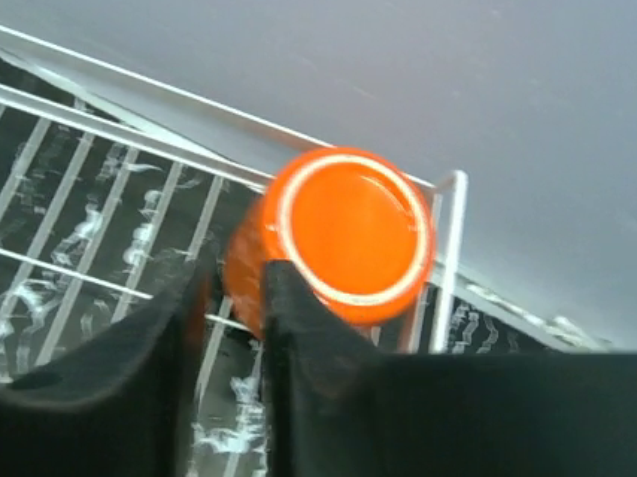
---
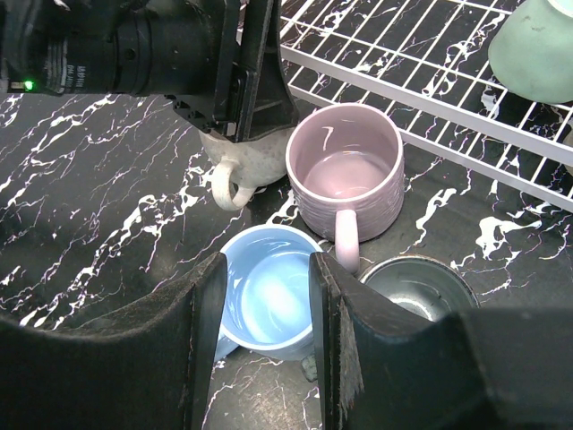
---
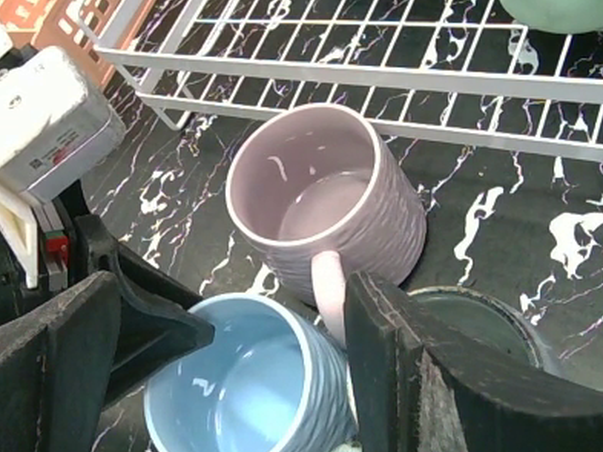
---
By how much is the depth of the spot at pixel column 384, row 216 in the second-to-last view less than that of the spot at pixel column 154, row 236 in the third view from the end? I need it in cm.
6.5cm.

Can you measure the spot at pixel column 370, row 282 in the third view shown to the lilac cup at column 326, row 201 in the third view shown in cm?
27.7cm.

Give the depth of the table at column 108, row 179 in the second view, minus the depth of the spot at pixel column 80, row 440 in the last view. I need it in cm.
31.1cm.

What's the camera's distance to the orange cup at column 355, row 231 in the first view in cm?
26.1cm.

